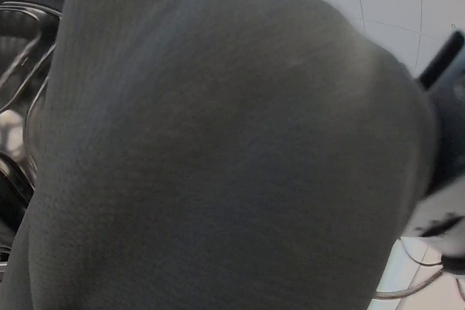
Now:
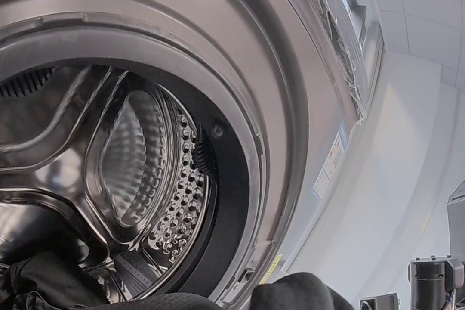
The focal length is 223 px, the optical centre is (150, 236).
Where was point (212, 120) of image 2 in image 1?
hidden
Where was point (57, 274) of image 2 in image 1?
out of view
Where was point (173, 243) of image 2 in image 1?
hidden
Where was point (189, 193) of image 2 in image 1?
hidden
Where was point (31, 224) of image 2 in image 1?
out of view
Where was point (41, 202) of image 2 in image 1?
out of view
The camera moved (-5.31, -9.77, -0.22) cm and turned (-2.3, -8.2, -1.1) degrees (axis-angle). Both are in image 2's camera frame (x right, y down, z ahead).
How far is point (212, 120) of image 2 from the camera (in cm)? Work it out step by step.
In image 1: hidden, so can't triangulate
Depth by eye ≈ 16.1 cm
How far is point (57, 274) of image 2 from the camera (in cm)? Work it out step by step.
In image 1: out of view, so can't triangulate
Depth by eye ≈ 32.9 cm
